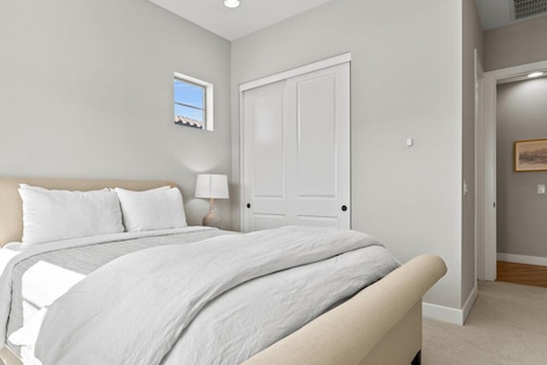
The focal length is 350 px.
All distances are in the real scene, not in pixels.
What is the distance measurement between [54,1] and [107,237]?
194 cm

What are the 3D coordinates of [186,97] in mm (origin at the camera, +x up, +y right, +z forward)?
(962, -997, 3921)

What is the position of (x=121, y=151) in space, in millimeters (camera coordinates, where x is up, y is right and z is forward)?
(281, -1404, 3116)

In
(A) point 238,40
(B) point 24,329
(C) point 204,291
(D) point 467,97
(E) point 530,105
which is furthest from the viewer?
(E) point 530,105

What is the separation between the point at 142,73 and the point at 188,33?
852 mm

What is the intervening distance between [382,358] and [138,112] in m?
2.88

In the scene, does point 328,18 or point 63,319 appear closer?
point 63,319

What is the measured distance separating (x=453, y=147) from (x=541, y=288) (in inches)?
88.8

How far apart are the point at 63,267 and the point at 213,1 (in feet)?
9.69

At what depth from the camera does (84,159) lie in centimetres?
283

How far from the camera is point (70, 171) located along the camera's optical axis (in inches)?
107

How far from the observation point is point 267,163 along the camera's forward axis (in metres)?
4.06

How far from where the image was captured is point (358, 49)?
342 centimetres

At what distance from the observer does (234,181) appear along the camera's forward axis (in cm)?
431

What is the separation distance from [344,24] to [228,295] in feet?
10.5

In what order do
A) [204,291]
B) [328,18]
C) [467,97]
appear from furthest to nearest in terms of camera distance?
[328,18]
[467,97]
[204,291]

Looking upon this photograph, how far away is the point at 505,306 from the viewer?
10.9 ft

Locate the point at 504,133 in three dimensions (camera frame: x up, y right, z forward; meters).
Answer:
(0.70, 3.31, 5.33)

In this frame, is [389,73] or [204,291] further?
[389,73]

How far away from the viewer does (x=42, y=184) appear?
2.46 meters

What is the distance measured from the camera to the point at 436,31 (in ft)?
9.88

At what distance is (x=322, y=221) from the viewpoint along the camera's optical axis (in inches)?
142

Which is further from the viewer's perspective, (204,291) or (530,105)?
(530,105)
